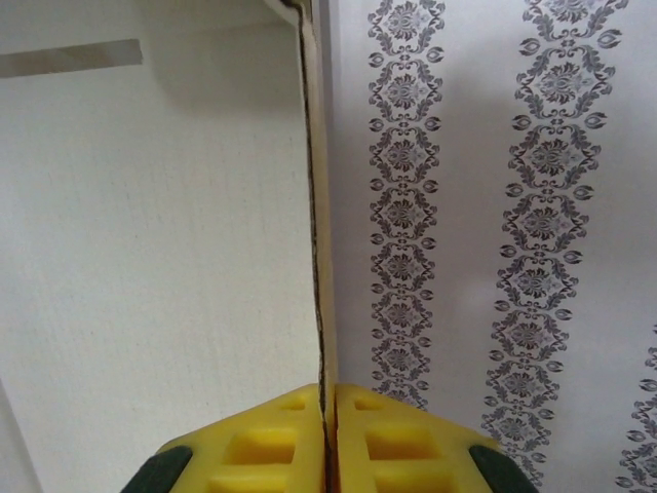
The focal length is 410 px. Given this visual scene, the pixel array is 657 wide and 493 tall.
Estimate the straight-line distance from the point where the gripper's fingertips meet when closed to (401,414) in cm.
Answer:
2.0

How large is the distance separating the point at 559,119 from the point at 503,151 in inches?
1.96

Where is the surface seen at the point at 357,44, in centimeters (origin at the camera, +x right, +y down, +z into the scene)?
(2.8, -19.6, 38.2)

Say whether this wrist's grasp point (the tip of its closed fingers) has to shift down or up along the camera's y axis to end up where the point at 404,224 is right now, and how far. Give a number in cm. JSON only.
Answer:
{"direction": "up", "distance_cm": 6.3}

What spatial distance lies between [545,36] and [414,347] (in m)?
0.328

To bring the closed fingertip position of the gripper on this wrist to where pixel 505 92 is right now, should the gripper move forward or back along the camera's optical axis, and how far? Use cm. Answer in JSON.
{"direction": "forward", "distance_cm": 25.4}

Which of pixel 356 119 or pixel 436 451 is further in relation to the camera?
pixel 356 119

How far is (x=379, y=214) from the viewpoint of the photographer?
16.97 inches

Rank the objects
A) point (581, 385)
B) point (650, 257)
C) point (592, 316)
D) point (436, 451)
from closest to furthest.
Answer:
point (436, 451) → point (650, 257) → point (592, 316) → point (581, 385)

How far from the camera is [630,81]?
0.310m

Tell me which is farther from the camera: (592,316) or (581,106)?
(592,316)

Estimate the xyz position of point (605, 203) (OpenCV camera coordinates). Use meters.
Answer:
(0.237, -0.040, 0.343)

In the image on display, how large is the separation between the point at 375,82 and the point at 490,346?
0.296m

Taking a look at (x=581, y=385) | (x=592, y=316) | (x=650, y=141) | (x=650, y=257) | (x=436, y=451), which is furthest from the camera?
(x=581, y=385)

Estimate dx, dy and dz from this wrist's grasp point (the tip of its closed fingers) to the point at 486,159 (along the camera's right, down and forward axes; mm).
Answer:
(144, -119, 278)

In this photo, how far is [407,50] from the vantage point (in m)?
0.368

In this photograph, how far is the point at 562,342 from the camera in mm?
396

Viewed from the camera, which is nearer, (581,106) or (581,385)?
(581,106)

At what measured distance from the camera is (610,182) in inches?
13.25

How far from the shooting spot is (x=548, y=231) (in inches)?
14.53

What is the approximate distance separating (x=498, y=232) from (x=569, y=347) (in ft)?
0.443

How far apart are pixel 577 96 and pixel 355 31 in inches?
7.96

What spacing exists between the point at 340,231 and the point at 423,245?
3.65 inches

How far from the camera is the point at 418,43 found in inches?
14.25

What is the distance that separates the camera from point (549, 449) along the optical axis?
0.437 meters

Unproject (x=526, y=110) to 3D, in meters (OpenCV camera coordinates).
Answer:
(0.170, -0.121, 0.345)

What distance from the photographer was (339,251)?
1.517 feet
